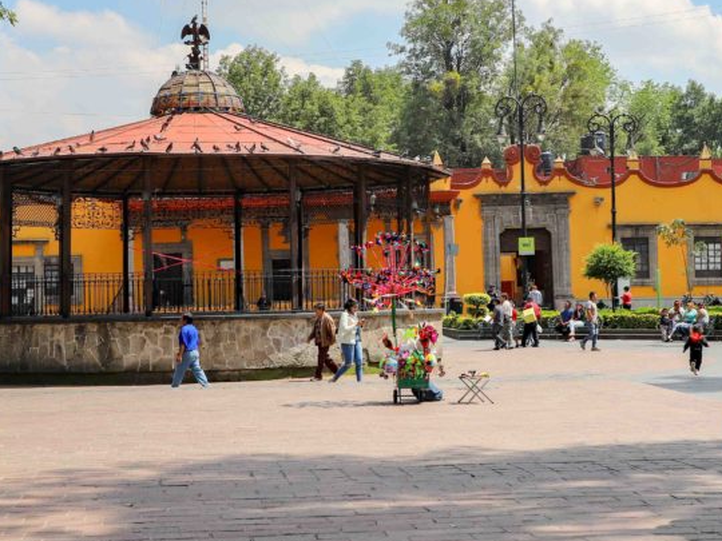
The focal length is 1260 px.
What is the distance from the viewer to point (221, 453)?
485 inches

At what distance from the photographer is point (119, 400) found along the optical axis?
64.9 ft

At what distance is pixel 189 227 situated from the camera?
42165 mm

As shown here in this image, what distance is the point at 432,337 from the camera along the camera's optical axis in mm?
17685

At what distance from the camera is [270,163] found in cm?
3035

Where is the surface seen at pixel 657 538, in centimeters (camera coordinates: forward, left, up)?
(757, -179, -162)

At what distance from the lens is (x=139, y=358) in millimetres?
23760

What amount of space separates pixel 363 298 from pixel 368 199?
169 inches

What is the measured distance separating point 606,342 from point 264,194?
11318 mm

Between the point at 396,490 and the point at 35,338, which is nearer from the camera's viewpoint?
the point at 396,490

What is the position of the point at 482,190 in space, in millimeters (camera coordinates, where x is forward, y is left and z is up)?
(47928, -4644, 3076)

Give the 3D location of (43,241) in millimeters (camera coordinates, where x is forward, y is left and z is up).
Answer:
(46972, 11634, 1106)

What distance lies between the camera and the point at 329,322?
2266 cm

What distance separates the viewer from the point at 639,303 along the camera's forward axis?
4800 cm

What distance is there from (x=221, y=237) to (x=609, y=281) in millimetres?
14254

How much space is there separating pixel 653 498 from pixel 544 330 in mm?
30876

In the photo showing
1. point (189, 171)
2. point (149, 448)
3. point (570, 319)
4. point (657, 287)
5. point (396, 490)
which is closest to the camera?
point (396, 490)

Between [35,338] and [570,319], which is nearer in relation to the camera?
[35,338]

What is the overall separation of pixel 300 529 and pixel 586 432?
601cm

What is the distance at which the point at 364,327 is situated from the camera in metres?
25.4

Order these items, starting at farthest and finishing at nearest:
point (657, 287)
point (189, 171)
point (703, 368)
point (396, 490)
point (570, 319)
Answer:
1. point (657, 287)
2. point (570, 319)
3. point (189, 171)
4. point (703, 368)
5. point (396, 490)

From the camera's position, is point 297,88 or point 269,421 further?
point 297,88

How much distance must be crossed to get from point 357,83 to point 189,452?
218 feet
